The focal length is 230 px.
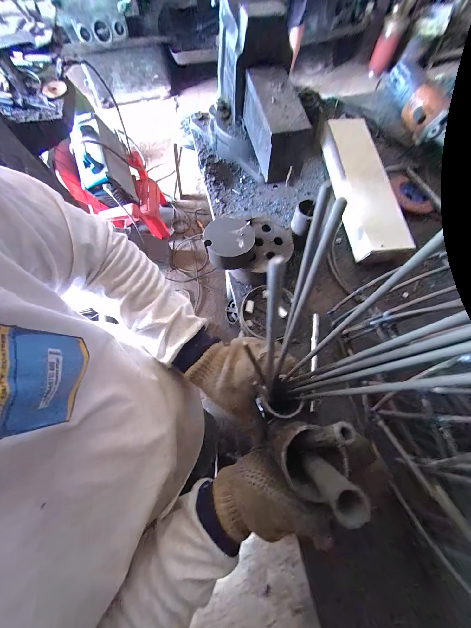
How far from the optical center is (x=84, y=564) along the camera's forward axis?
167 millimetres

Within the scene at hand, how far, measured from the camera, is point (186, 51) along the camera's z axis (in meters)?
1.772

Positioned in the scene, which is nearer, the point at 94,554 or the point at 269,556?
the point at 94,554

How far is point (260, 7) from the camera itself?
32.2cm

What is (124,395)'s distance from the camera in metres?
0.230

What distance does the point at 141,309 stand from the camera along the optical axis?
276 mm

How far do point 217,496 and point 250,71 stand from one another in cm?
59.1

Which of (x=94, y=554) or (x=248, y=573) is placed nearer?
(x=94, y=554)

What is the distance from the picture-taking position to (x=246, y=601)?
405mm

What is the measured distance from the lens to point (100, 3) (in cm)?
133.9

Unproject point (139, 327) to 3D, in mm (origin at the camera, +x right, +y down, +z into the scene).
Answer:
(-117, 16, 276)

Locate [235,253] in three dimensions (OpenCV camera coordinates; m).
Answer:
(0.000, -0.085, 0.315)

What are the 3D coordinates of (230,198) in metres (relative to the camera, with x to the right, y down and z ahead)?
(-0.010, -0.228, 0.446)

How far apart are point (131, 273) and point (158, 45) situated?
2427mm

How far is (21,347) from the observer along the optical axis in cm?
15.1

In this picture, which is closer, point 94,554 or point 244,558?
point 94,554

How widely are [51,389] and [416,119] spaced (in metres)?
0.730

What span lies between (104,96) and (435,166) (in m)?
2.500

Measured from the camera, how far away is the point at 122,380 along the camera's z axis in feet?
0.765

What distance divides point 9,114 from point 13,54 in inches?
7.71

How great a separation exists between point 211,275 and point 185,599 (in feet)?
4.196

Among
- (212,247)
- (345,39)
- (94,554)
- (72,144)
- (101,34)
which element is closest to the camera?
(94,554)

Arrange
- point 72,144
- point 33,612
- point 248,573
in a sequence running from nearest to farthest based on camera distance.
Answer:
point 33,612, point 248,573, point 72,144
